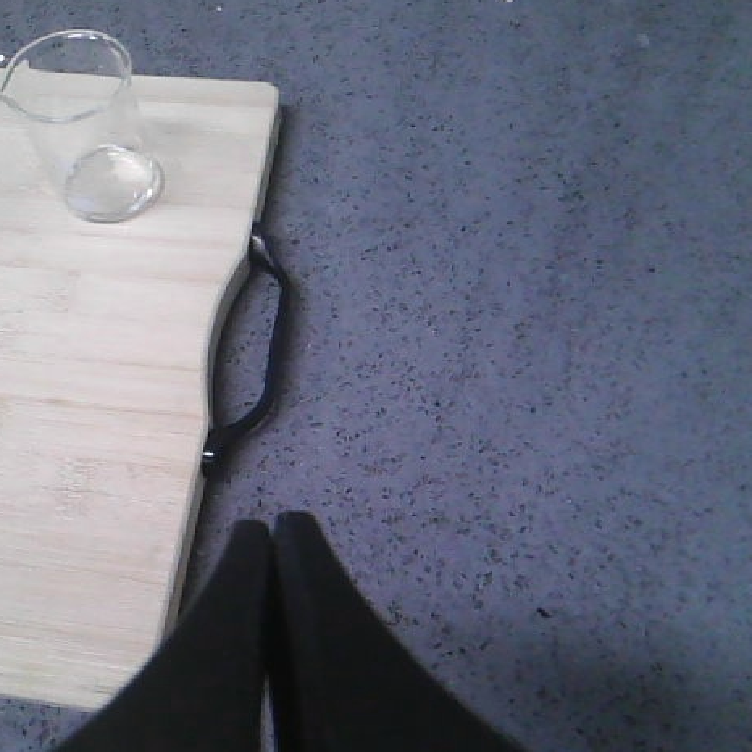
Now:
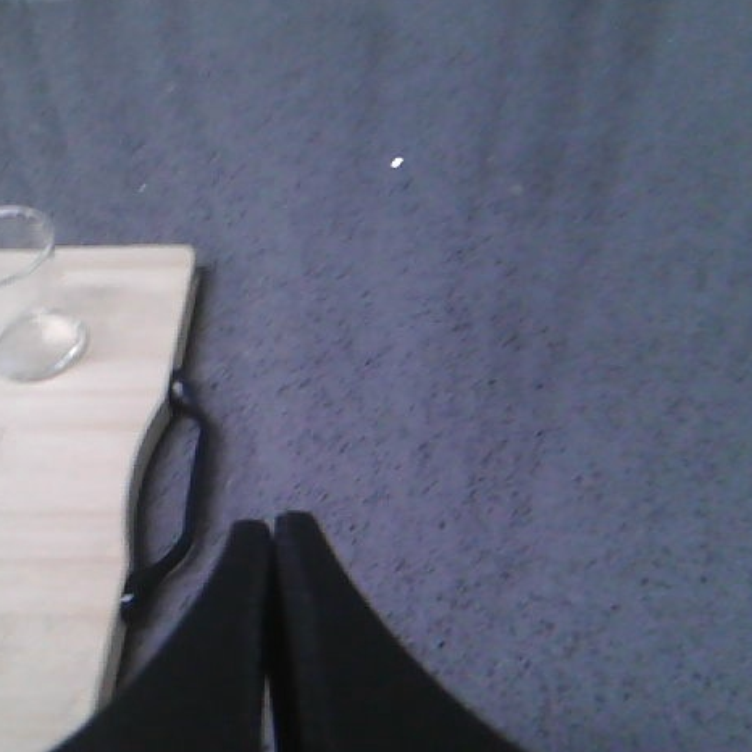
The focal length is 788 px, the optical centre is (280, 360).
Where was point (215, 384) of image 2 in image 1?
[296, 240]
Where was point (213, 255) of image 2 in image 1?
[297, 94]
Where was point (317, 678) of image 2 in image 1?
on the gripper
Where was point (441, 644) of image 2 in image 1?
[522, 529]
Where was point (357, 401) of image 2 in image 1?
[449, 270]
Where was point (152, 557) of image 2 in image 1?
[231, 415]
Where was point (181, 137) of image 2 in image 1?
out of view
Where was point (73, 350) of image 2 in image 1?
[148, 193]
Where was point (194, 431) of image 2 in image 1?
[274, 289]
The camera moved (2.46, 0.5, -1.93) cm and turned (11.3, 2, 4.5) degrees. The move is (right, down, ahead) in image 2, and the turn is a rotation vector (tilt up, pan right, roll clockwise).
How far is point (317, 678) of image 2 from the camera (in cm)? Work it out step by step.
Same point in image 1: it moves with the camera, so can't triangulate
Depth by eye ≈ 7.3 cm
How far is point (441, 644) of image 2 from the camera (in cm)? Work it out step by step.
Same point in image 1: (522, 529)
Lens distortion: small
With the camera's turn undone = (522, 529) rotated by (-11.3, -2, -4.5) degrees = (526, 678)
Shift in x = 526 - 441 = 85 px
Pixels from centre = 526 - 280 = 246 px
Depth = (focal length * move right - pixels from centre * move ahead) / shift = (788 * 2.46 - 246 * (-1.93)) / 85 = (1938.48 - (-474.78)) / 85 = 2413.26 / 85 = 28.4 cm
